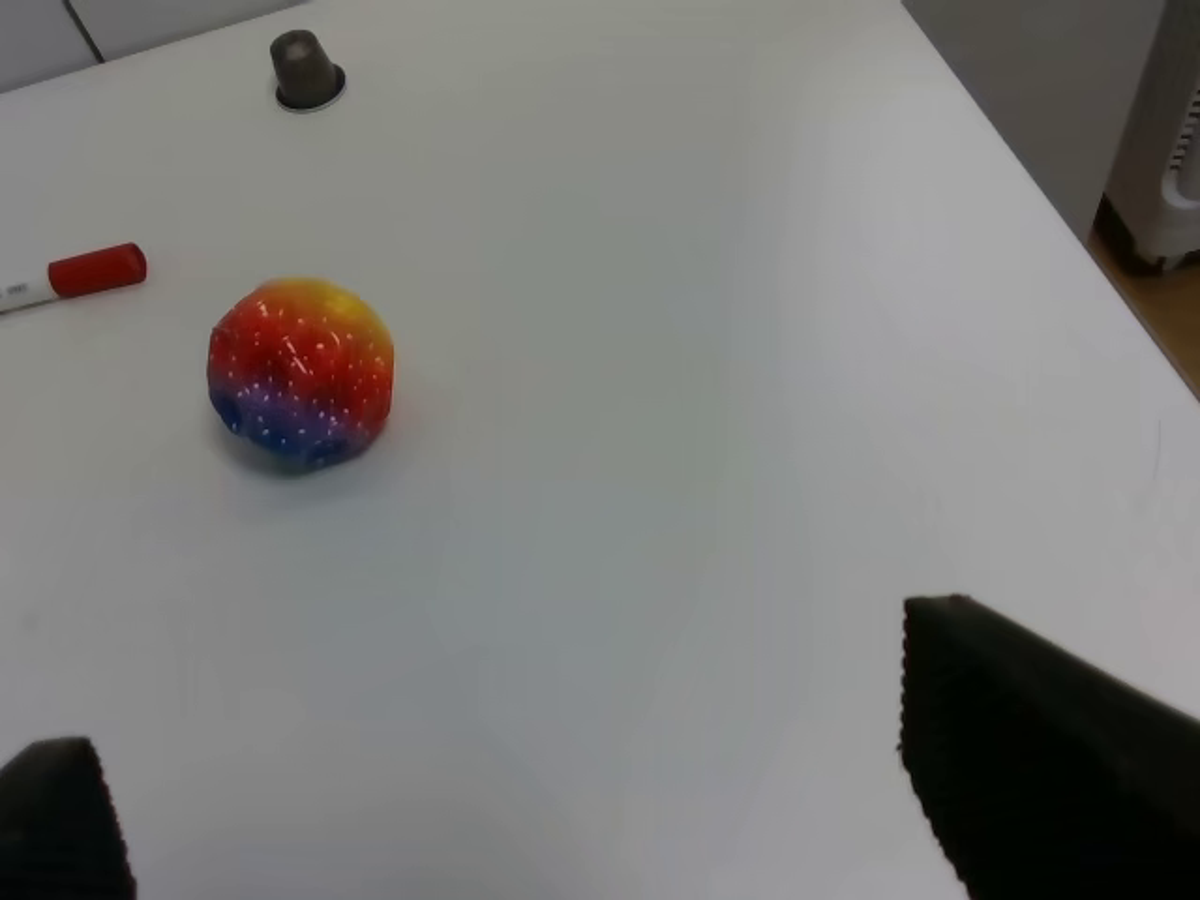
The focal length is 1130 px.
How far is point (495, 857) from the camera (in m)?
0.333
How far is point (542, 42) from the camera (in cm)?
57.8
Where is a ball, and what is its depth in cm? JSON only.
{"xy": [302, 372], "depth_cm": 38.7}
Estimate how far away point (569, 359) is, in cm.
44.8
